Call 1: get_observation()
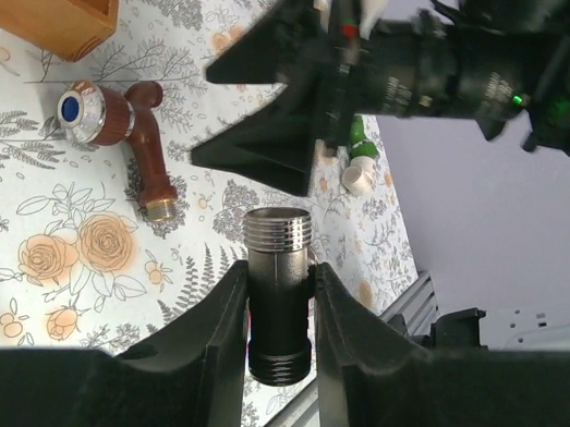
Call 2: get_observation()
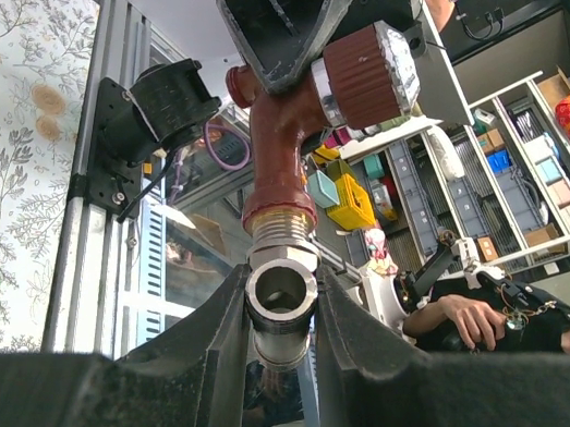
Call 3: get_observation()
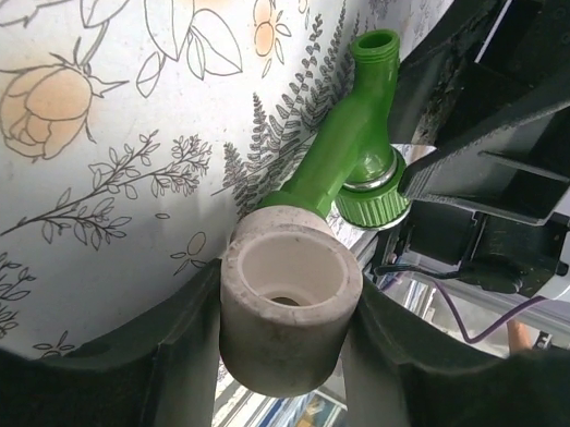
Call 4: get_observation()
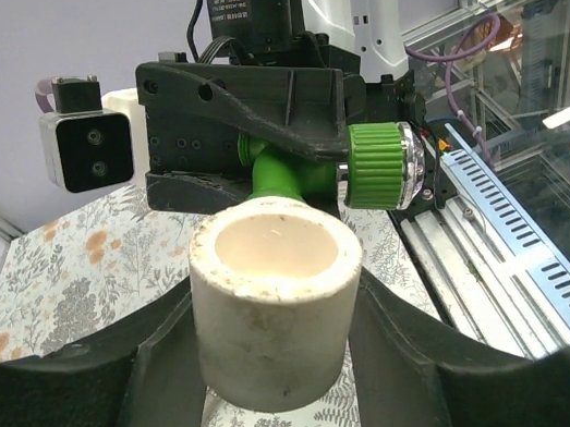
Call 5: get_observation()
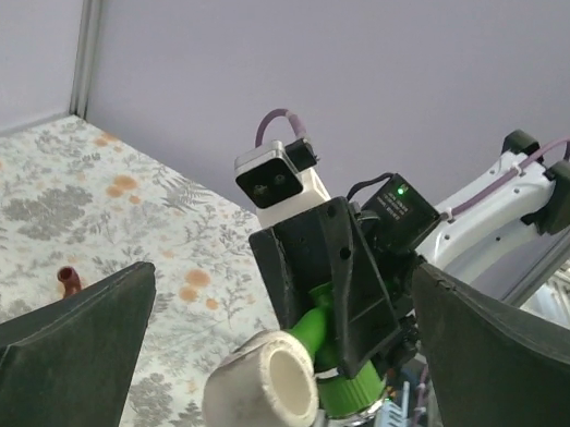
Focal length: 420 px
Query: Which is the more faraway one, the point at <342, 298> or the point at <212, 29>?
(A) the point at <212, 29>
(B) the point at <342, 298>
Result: A
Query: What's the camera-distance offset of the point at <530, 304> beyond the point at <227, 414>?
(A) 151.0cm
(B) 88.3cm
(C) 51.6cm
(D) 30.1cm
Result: B
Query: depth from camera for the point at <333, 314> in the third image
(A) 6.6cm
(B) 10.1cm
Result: B
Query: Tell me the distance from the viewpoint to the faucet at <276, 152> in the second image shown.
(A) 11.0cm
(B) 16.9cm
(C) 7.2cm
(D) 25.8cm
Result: B
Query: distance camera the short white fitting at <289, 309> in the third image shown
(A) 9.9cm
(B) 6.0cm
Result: A
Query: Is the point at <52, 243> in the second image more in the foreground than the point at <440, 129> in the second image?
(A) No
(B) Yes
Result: B
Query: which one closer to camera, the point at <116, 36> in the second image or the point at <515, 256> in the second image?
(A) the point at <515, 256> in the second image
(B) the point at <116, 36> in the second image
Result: B
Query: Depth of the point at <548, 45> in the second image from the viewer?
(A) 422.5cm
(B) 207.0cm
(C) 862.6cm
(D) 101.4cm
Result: A
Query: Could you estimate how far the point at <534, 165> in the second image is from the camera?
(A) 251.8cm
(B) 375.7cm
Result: B
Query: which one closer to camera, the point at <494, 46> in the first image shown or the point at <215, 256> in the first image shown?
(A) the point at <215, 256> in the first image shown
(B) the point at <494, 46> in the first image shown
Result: B
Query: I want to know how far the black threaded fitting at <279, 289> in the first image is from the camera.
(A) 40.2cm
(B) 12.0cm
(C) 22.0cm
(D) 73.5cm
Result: B
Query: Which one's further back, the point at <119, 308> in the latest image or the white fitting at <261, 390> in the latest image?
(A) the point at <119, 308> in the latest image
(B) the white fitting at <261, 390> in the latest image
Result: B
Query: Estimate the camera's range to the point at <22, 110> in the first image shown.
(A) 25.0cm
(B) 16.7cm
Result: A
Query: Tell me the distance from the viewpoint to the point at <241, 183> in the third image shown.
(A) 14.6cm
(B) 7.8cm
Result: A
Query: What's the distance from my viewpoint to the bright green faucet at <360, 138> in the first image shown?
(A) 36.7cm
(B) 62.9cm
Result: B
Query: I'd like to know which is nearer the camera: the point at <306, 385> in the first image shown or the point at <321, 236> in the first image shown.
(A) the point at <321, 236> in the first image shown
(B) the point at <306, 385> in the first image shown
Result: B
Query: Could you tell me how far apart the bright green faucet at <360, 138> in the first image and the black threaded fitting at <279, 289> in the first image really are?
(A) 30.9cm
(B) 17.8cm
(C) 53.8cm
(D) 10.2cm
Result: C
